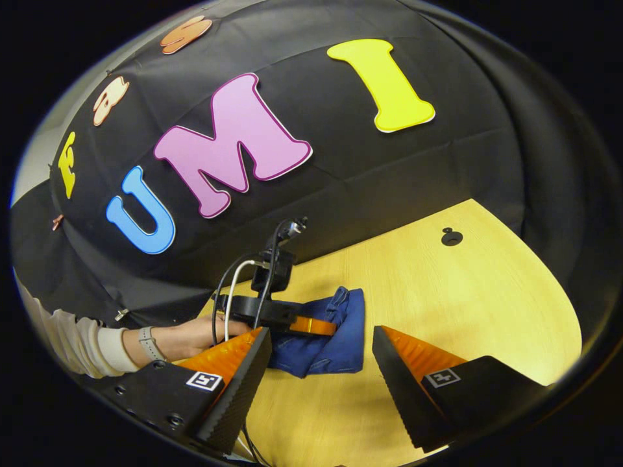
Point <430, 196> nearer to the lens than point <427, 268>? Write 1 for yes and 0 for no.

0

Tell me the distance from the viewpoint to the jeans @ <329, 343>. (in centimeters) A rough figure will do.

37 cm

What's the camera depth reading for point <401, 299>, in centimeters? A rough figure will do.

39 cm

What's the distance to point <398, 318> from the camera position, in centimeters? A rough figure will do.

35 cm

From where this photo was taken, how far away is point <394, 119>, in centimeters? A rough figure will do.

39 cm

I want to know how far point <255, 91> is from the camera. (in centimeters) A rough figure will do.

37 cm

Depth of point <432, 135> from the viewer, in centimeters? A rough figure will do.

41 cm

